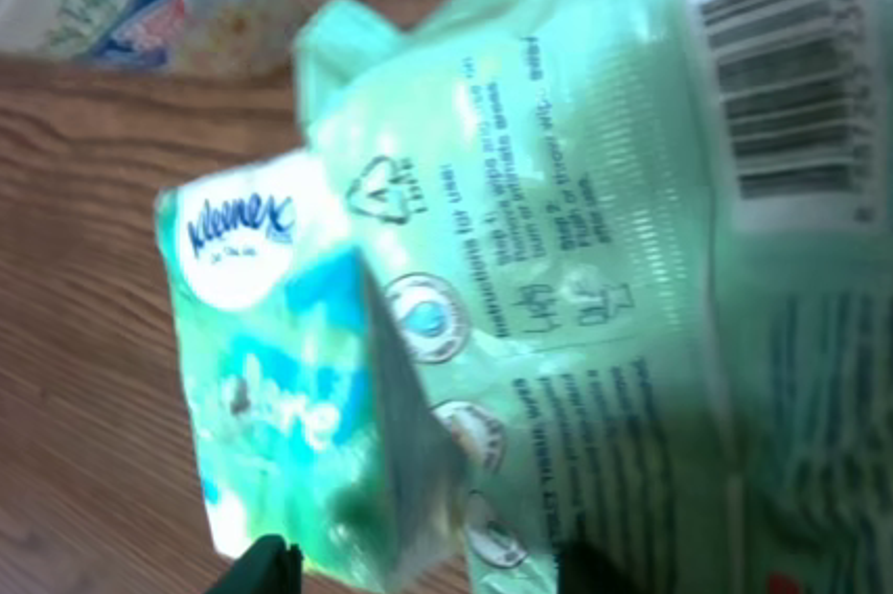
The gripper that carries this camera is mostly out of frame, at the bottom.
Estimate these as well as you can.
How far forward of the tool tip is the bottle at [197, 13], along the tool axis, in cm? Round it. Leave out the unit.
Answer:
5
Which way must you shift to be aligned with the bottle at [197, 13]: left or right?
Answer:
left
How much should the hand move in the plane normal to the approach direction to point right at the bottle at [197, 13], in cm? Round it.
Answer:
4 left; 7 up
